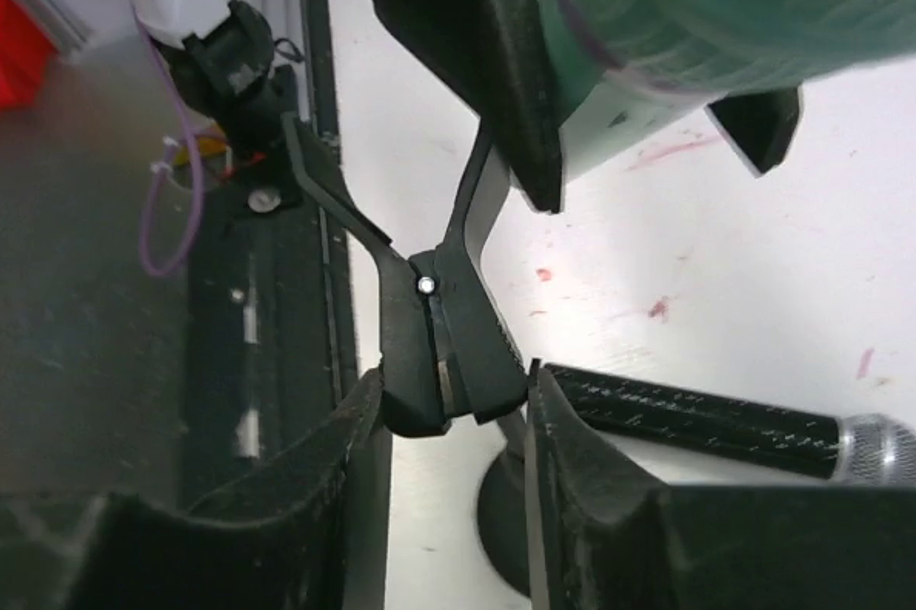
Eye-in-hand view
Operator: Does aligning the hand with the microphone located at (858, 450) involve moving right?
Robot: Yes
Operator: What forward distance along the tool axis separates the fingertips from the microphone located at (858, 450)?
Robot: Still 7.4 centimetres.
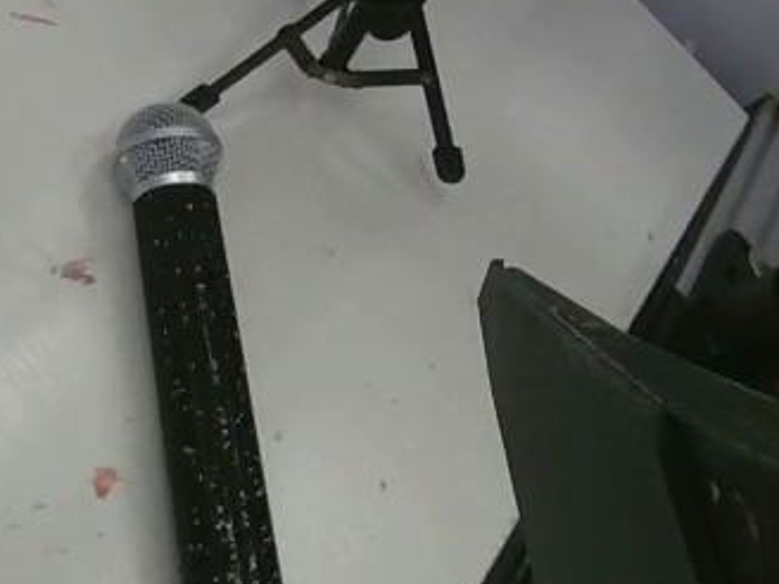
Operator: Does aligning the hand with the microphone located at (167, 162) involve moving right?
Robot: No
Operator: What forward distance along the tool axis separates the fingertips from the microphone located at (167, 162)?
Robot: Still 19.2 centimetres.
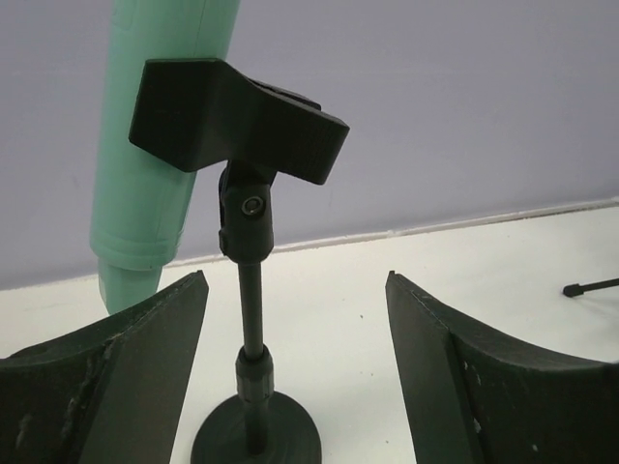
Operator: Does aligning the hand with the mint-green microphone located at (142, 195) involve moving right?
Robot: No
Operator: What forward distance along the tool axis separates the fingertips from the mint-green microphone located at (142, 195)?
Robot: Still 0.8 centimetres.
